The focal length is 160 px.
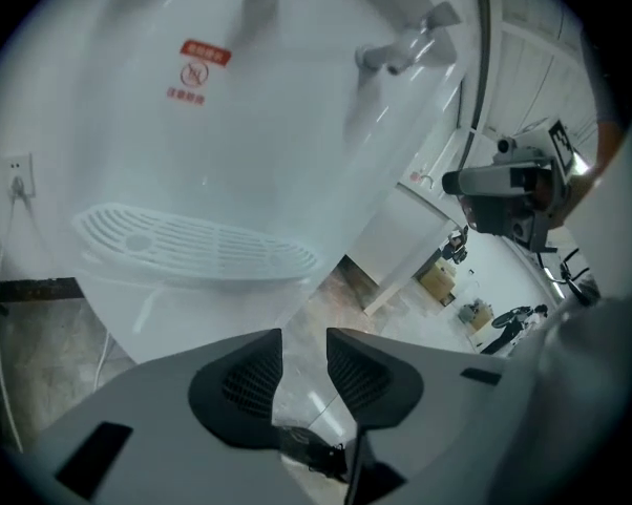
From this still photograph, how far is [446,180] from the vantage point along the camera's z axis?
0.152 metres

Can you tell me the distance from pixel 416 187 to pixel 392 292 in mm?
617

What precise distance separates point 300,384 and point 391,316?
0.923 meters

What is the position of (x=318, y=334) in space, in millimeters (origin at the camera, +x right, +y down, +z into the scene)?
(15, 370, 667)

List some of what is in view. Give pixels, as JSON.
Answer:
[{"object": "red label", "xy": [206, 55]}, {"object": "tap", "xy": [399, 51]}, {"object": "drip tray", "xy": [193, 246]}, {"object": "wall outlet", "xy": [16, 176]}]

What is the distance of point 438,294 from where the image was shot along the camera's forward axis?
2446mm

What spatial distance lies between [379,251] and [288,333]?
686 mm

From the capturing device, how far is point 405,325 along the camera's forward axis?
3.708ft

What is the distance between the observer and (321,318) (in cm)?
75.6

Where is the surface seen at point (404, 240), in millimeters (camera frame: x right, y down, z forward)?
(502, -65, 834)

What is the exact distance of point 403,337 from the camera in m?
0.993

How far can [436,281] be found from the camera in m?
2.458

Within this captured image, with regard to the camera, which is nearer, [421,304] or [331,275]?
[331,275]

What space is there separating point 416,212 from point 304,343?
2.815ft

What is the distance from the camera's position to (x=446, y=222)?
688mm

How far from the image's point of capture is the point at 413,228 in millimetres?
799

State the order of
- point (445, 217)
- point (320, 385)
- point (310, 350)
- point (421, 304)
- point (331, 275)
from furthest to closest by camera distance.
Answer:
point (421, 304)
point (331, 275)
point (445, 217)
point (310, 350)
point (320, 385)

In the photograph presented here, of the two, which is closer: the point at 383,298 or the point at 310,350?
the point at 310,350
